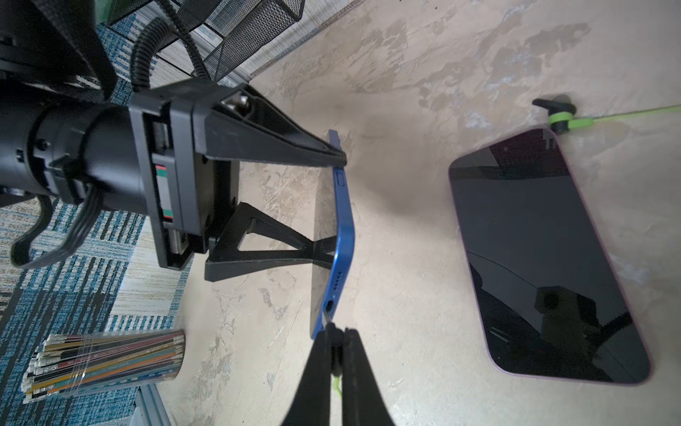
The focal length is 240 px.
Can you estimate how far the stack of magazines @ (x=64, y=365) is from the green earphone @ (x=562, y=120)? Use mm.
647 mm
